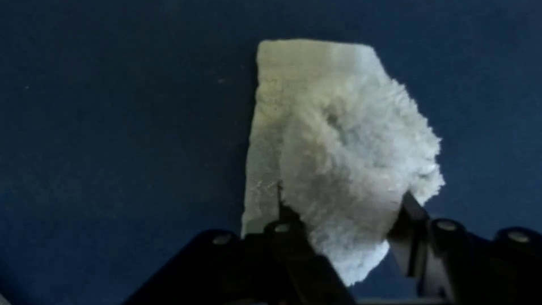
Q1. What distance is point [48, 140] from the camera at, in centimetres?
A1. 18.3 cm, roughly.

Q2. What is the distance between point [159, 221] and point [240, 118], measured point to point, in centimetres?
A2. ~6.3 cm

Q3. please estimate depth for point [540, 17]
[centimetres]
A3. Somewhere near 17.3 cm.

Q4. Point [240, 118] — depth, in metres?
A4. Close to 0.183 m.

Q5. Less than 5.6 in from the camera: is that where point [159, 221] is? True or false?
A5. False.

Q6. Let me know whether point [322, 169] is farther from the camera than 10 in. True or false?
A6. False.

